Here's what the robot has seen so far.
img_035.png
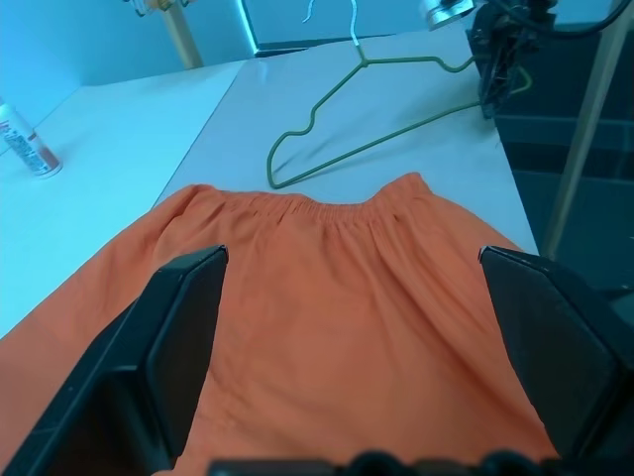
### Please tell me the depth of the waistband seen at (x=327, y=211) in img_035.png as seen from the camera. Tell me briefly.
0.353m from the camera.

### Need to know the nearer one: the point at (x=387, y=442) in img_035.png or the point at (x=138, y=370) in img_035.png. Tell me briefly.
Pretty sure it's the point at (x=138, y=370) in img_035.png.

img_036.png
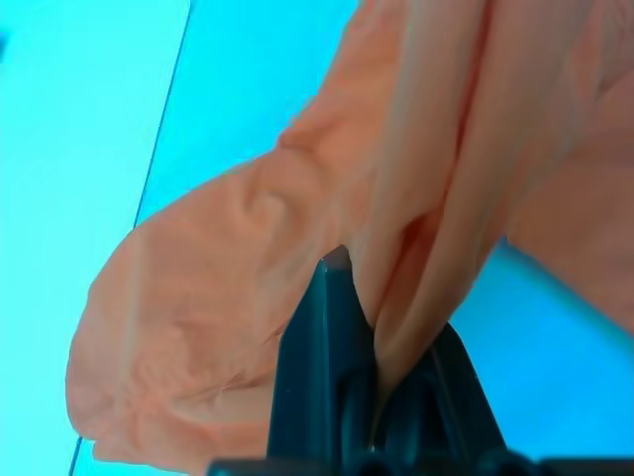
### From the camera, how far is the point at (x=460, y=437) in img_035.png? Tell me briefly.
About 0.198m.

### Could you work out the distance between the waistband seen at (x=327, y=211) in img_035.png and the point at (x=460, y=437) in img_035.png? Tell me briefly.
Around 0.210m.

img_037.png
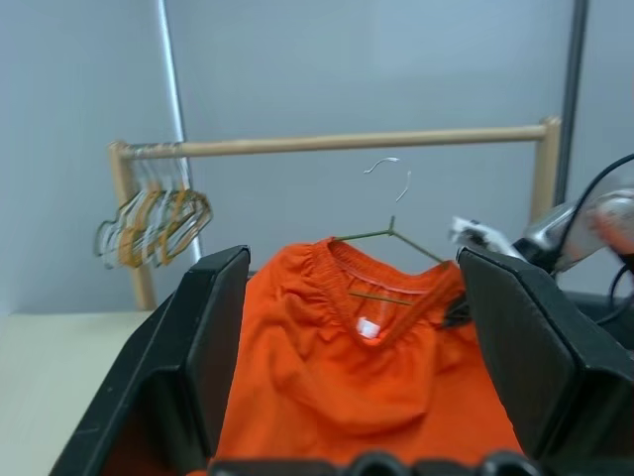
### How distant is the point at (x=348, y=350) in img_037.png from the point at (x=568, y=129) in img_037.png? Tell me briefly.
It comes to 1.095m.

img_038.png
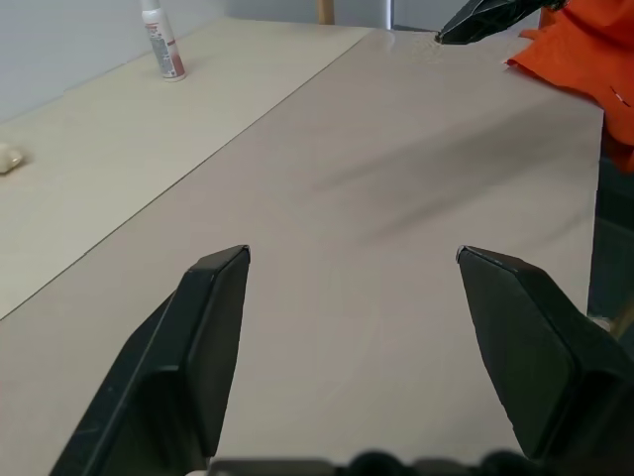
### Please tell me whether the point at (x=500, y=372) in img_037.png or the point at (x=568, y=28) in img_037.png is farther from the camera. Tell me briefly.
The point at (x=568, y=28) in img_037.png sits farther back.

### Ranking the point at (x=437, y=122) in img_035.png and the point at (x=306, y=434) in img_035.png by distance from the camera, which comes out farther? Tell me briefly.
The point at (x=437, y=122) in img_035.png is farther.

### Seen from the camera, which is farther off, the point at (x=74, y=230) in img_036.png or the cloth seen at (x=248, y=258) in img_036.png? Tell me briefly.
The point at (x=74, y=230) in img_036.png is farther.

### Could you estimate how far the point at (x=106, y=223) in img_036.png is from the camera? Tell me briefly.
Maybe 0.255m.

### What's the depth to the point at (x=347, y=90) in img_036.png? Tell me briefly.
It's about 0.170m away.

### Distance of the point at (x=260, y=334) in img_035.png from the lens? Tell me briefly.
Looks like 0.272m.

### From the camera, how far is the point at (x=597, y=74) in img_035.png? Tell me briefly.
0.651m from the camera.

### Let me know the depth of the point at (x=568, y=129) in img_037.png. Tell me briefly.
Maybe 1.115m.

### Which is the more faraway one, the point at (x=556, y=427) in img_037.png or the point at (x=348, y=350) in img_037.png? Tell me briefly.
The point at (x=348, y=350) in img_037.png is the farther one.

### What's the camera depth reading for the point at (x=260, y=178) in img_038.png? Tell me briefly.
It's about 0.388m away.

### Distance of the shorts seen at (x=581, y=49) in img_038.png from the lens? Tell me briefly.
Estimated at 0.515m.

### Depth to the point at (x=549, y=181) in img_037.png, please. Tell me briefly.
The depth is 0.646m.

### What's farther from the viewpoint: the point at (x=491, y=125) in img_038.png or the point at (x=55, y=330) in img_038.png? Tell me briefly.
The point at (x=491, y=125) in img_038.png is the farther one.

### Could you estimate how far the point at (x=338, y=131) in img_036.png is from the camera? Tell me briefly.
It's about 0.171m away.

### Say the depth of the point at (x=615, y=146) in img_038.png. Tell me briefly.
Estimated at 0.478m.

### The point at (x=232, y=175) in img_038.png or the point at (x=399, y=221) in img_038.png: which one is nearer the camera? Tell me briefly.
I'd say the point at (x=399, y=221) in img_038.png.

